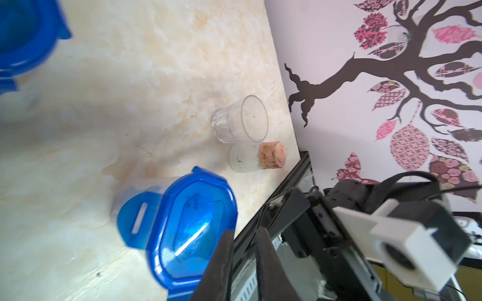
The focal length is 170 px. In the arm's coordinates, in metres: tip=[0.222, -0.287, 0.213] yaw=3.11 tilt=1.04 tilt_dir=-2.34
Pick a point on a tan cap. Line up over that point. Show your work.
Tan cap: pixel (272, 149)
Going straight down, the gripper lands at: (187, 224)
Error right in the picture ≈ 0.188 m
Error up in the picture ≈ 0.089 m
Picture right, in the arm's axes = (cos(yaw), sin(yaw)) = (cos(3.11), sin(3.11)) = (-1.000, 0.032)
Picture up, in the arm's axes = (-sin(yaw), cos(yaw)) = (-0.032, -1.000)
Move = error right × picture right + error up × picture up = 0.188 × (-1.000, 0.032) + 0.089 × (-0.032, -1.000) = (-0.191, -0.083) m
Goal = tip + move = (0.222, -0.287) + (-0.191, -0.083) = (0.031, -0.370) m
Length of the move = √((-0.191)² + (-0.083)²) = 0.208 m
Lined up to begin with (within 0.02 m)? 0.208 ≥ 0.02, so no
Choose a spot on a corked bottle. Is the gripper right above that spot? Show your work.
Corked bottle: pixel (251, 157)
Going straight down, the gripper lands at: (187, 224)
Error right in the picture ≈ 0.185 m
Error up in the picture ≈ 0.080 m
Picture right, in the arm's axes = (cos(yaw), sin(yaw)) = (cos(3.11), sin(3.11)) = (-1.000, 0.032)
Picture up, in the arm's axes = (-sin(yaw), cos(yaw)) = (-0.032, -1.000)
Move = error right × picture right + error up × picture up = 0.185 × (-1.000, 0.032) + 0.080 × (-0.032, -1.000) = (-0.188, -0.074) m
Goal = tip + move = (0.222, -0.287) + (-0.188, -0.074) = (0.034, -0.361) m
Length of the move = √((-0.188)² + (-0.074)²) = 0.202 m
Lined up (within 0.02 m)? 0.202 ≥ 0.02, so no
